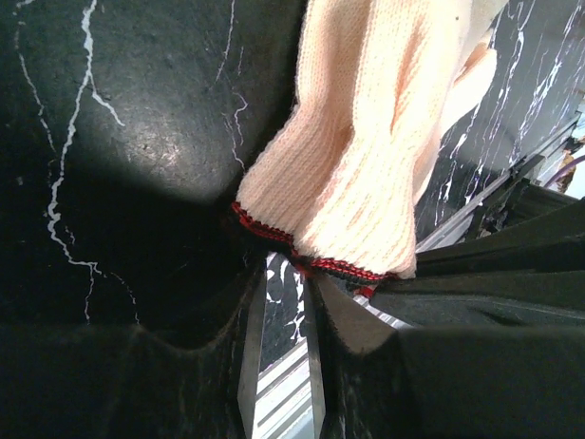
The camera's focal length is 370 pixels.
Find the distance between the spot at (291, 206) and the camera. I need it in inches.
4.8 in
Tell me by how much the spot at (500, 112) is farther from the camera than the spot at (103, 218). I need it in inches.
8.0 in
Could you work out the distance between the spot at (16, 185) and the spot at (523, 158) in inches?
19.4 in
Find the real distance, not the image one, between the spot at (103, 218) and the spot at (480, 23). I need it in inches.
6.7 in
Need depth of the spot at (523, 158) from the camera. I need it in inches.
17.2 in
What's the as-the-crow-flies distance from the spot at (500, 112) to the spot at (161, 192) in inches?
11.4 in
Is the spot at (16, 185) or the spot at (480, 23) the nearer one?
the spot at (16, 185)
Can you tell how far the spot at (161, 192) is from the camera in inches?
4.1 in
